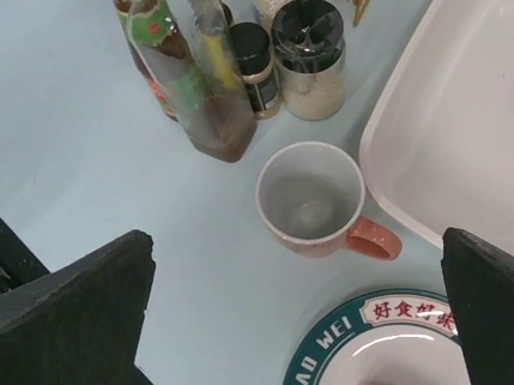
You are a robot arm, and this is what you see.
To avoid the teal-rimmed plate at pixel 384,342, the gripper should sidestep left.
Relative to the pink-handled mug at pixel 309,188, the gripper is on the left.
